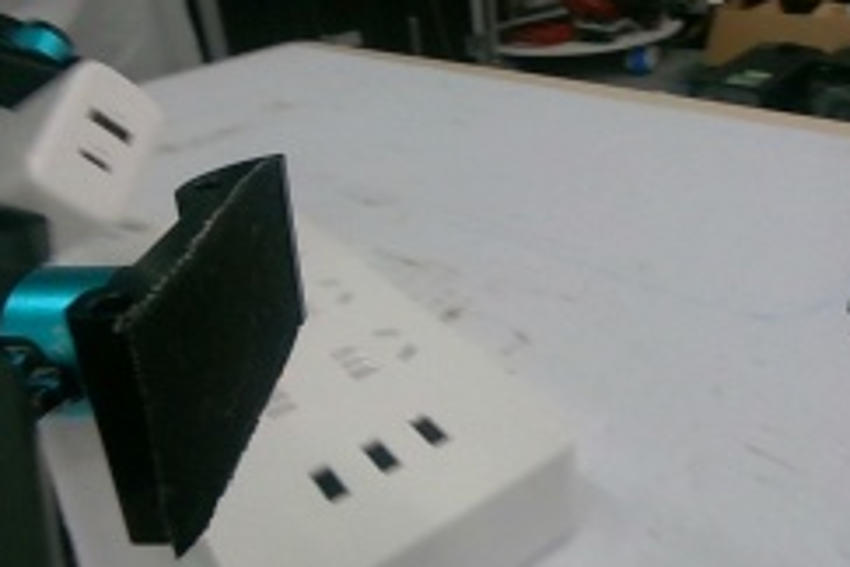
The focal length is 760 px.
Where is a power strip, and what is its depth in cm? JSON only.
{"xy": [400, 495], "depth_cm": 17.6}
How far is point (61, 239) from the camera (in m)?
0.199
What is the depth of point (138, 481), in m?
0.073
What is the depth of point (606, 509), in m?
0.207
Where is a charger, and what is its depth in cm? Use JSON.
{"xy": [57, 162], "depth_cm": 19.4}
